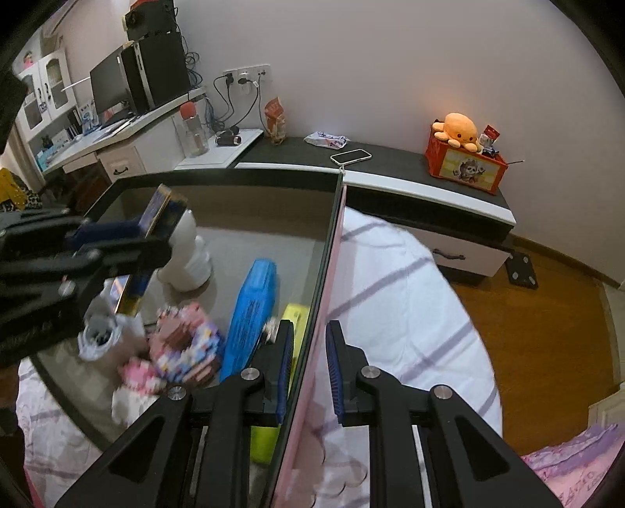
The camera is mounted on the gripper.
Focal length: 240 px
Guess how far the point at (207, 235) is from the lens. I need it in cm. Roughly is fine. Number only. 22
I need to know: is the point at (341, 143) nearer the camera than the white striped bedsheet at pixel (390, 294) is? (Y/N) N.
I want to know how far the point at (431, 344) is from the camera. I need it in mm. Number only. 148
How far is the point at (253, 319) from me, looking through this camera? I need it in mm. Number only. 151
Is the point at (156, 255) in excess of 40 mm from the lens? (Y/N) Y.
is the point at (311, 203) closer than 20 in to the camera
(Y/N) Y.
